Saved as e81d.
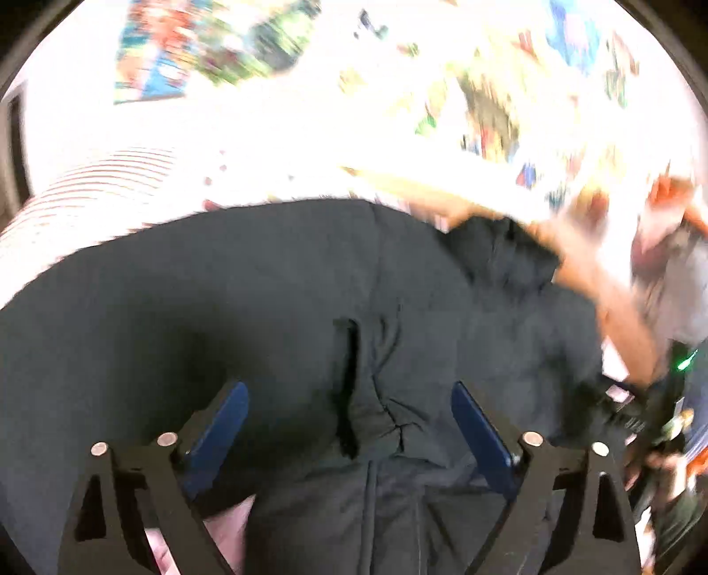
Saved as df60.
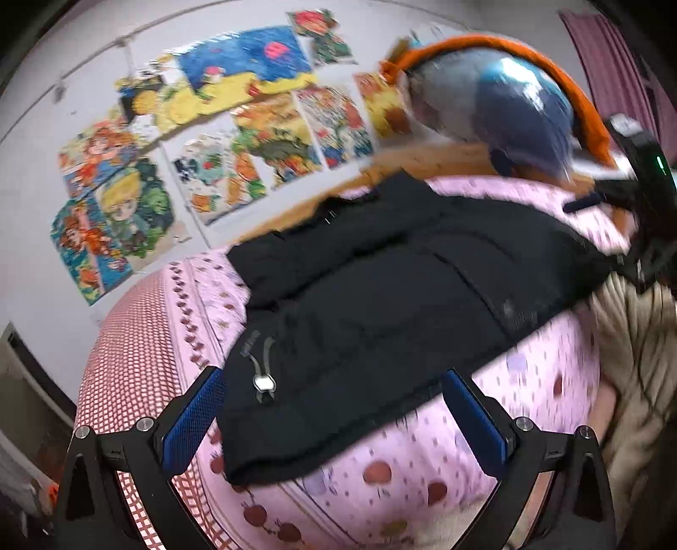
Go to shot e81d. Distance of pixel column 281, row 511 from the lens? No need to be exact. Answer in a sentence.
Pixel column 281, row 511 lies at roughly 15 centimetres from the camera.
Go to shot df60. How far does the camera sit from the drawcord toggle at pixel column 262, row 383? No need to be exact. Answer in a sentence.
The distance from the camera to the drawcord toggle at pixel column 262, row 383 comes out to 16 centimetres.
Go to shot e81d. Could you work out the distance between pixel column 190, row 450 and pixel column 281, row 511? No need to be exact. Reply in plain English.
Straight-line distance, pixel column 190, row 450 to pixel column 281, row 511: 13 centimetres.
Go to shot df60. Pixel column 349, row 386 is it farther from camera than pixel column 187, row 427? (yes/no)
Yes.
